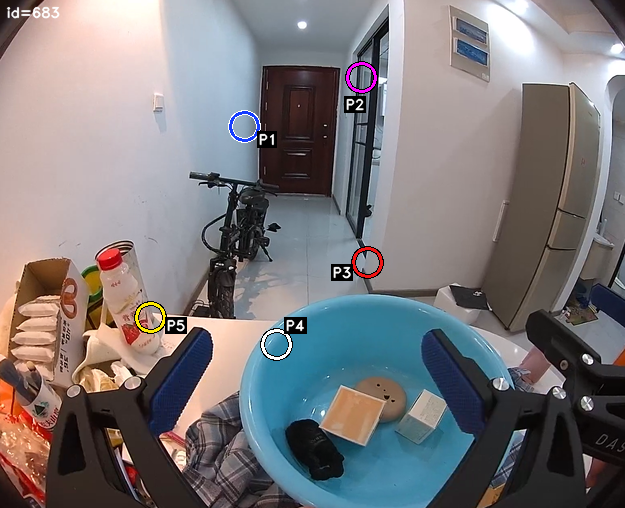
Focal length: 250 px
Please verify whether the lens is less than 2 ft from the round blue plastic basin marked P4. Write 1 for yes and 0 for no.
1
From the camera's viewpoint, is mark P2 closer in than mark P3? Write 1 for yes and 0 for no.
0
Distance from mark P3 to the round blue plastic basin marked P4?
5.5 ft
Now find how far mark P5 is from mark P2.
9.6 ft
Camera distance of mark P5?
1.3 ft
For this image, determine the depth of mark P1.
8.4 ft
